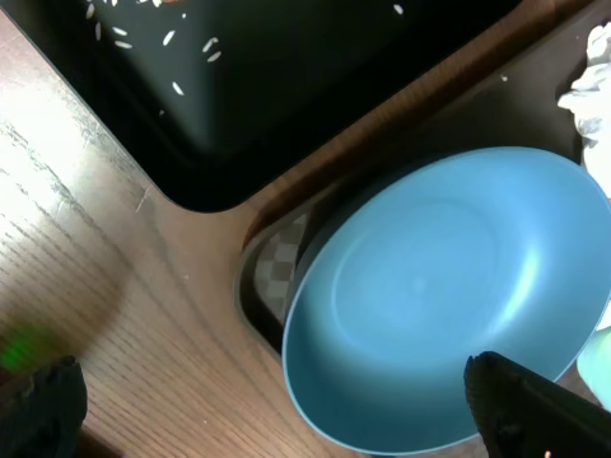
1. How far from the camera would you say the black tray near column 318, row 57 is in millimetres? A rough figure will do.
200 millimeters.
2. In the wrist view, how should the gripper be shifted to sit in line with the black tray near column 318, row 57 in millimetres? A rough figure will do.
Right 22 millimeters / up 59 millimeters.
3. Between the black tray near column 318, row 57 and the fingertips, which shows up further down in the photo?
The fingertips.
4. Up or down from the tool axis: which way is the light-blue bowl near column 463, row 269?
Down.
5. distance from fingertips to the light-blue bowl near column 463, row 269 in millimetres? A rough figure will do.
216 millimeters.
